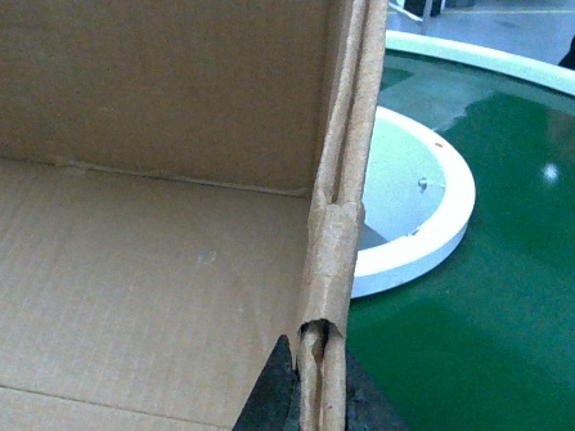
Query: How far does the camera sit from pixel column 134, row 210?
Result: That's 0.321m.
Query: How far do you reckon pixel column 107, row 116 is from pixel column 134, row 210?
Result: The distance is about 0.060m.
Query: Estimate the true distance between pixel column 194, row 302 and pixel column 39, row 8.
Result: Best guess: 0.166m.
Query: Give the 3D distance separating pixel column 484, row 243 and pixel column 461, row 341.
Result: The distance is about 0.189m.
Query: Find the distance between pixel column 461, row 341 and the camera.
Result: Looks like 0.532m.
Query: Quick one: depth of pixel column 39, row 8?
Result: It's about 0.237m away.
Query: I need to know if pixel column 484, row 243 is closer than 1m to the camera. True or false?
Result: true
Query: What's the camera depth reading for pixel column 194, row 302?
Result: 0.285m from the camera.
